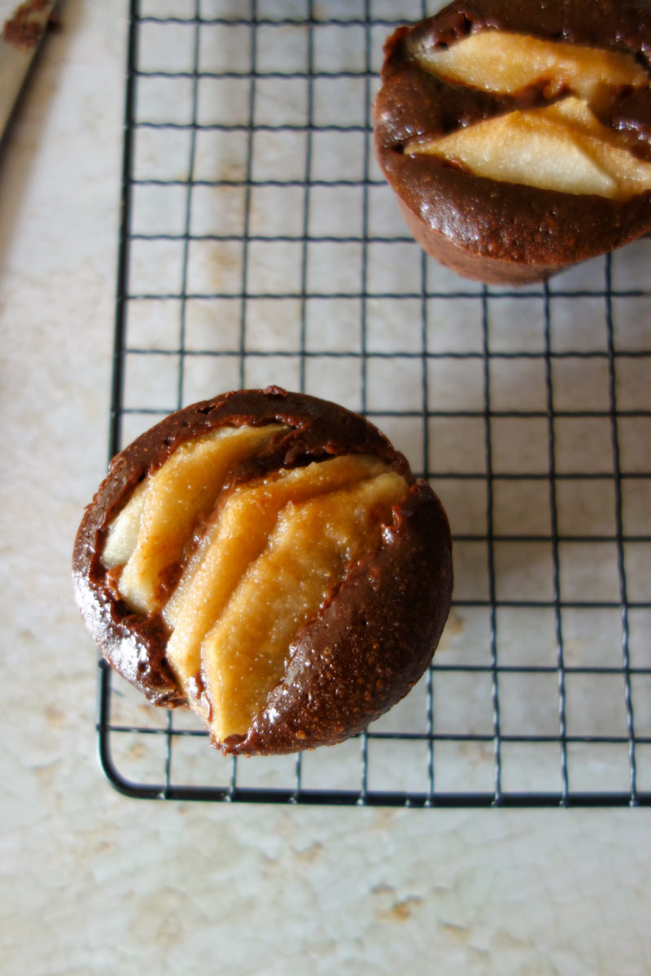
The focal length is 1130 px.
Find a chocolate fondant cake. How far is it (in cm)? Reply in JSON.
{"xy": [267, 569], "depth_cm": 22.3}
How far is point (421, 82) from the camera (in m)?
0.253
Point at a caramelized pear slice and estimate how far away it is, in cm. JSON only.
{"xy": [289, 594], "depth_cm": 22.5}
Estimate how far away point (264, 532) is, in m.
0.225
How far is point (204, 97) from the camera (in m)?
0.301
